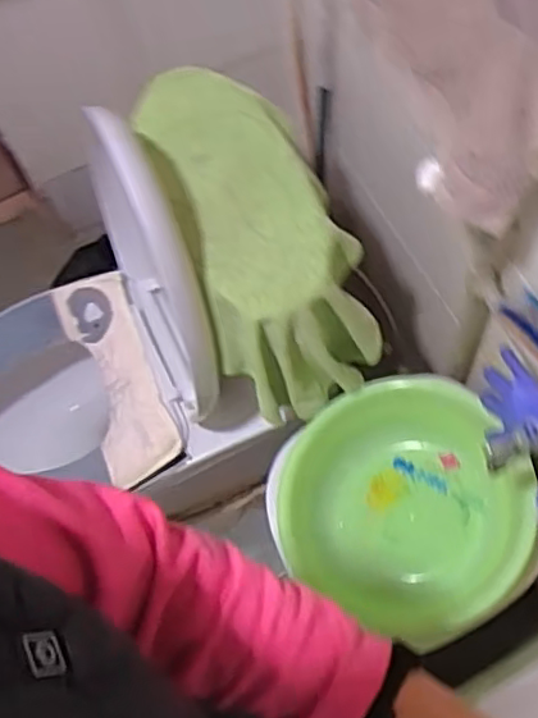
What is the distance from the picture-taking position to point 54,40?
135.7cm

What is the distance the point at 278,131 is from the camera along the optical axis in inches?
36.48

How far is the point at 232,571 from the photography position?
41.3 cm

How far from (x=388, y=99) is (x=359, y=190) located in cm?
20.0

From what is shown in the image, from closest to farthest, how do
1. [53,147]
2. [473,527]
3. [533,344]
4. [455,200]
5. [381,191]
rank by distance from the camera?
[455,200] → [533,344] → [473,527] → [381,191] → [53,147]

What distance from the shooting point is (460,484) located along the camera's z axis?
102.6 centimetres

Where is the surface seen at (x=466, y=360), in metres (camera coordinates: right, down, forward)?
(0.301, 0.003, 1.082)

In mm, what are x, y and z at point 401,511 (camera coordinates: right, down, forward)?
(195, 222, 1043)

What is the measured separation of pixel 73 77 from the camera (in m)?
1.42

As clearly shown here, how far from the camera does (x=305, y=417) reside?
1.05 metres

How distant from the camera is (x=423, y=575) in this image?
100.1 centimetres

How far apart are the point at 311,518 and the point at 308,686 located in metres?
0.69

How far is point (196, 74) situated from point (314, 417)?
473 mm

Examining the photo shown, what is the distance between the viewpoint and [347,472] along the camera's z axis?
1.09 meters

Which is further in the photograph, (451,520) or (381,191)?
(381,191)

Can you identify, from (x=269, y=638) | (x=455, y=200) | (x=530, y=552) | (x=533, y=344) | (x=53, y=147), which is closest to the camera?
(x=269, y=638)

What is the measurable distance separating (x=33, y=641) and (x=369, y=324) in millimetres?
726

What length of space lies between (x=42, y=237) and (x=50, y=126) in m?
0.37

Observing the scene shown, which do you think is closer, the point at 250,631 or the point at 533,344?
the point at 250,631

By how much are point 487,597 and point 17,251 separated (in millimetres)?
1430

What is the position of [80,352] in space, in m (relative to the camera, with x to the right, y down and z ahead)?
(-0.336, -0.009, 1.387)

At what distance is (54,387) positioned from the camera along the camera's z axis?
1384 mm

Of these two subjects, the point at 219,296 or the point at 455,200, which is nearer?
the point at 455,200
